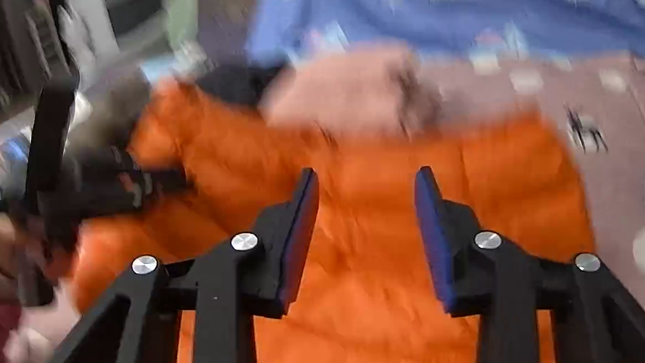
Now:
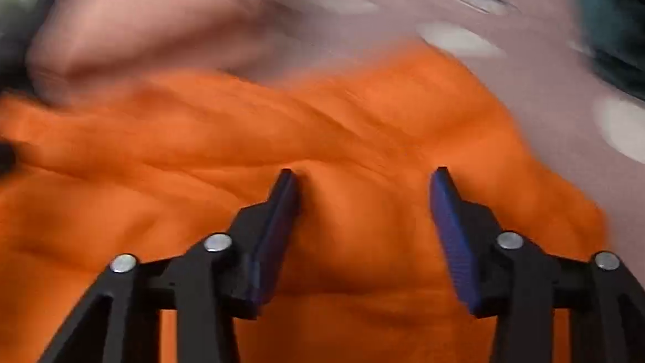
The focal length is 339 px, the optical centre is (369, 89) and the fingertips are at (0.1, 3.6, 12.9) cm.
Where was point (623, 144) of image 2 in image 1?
[643, 261]
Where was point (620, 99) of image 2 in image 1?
out of view
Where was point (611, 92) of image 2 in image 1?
out of view
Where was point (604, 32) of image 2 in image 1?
out of view
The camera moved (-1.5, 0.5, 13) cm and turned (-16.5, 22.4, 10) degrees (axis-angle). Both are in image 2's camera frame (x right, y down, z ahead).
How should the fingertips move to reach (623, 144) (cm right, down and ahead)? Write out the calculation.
Match in image 1: (643, 261)
Lens distortion: too large to triangulate
Depth by eye ≈ 19.5 cm
Right of the camera ≈ 18.6 cm
Down from the camera ≈ 4.0 cm
From the fingertips = (right, down, depth) - fingertips = (18.6, 4.0, 19.5) - (0.1, 3.6, 12.9) = (18.5, 0.4, 6.6) cm
Between the fingers? no
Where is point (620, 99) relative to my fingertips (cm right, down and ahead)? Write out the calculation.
Match in image 1: out of view, so can't triangulate
Depth by eye ≈ 23.1 cm
Right of the camera ≈ 21.5 cm
Down from the camera ≈ 0.8 cm
From the fingertips = (right, down, depth) - fingertips = (21.5, 0.8, 23.1) - (0.1, 3.6, 12.9) = (21.4, -2.8, 10.2) cm
Between the fingers? no
